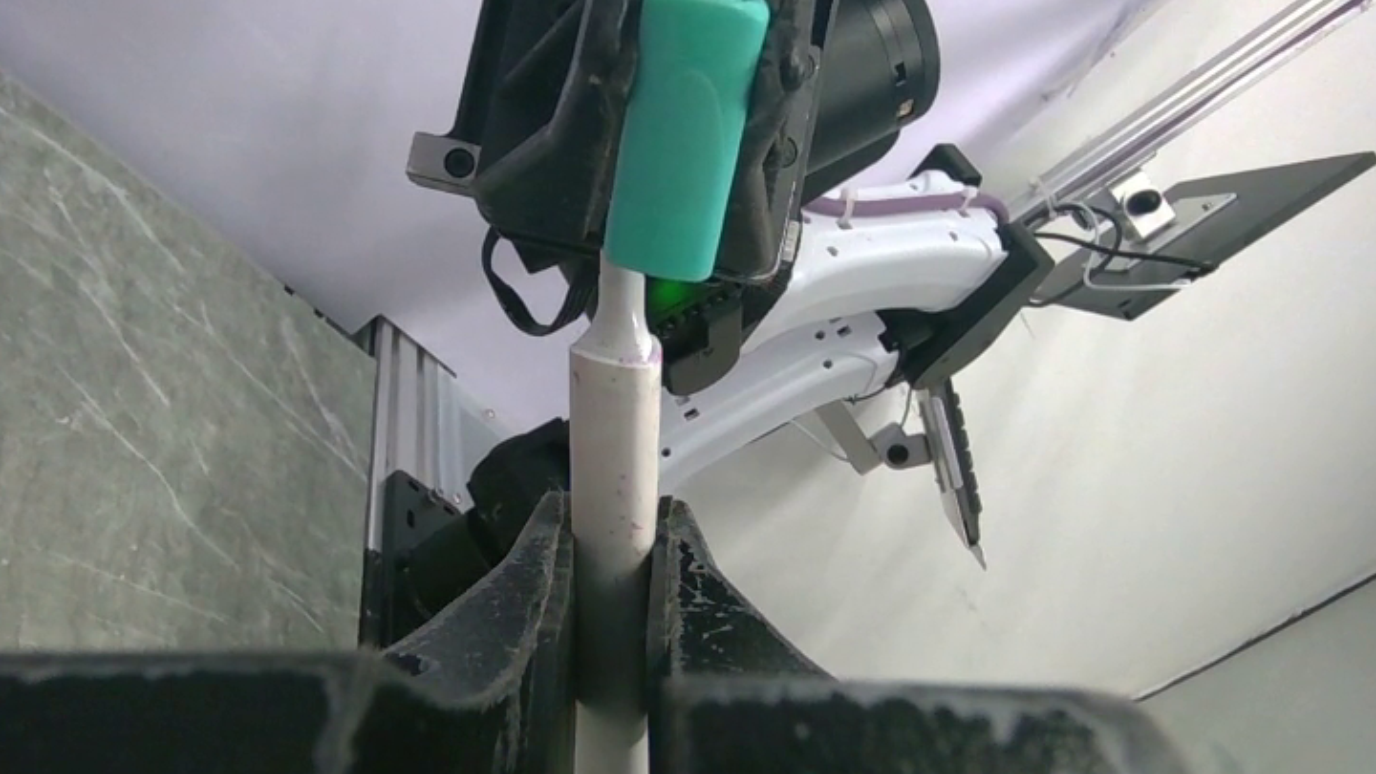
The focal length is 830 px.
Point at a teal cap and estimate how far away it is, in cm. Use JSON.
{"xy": [706, 16], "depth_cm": 7.8}
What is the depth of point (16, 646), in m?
0.307
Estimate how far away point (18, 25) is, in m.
0.535
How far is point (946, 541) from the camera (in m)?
1.500
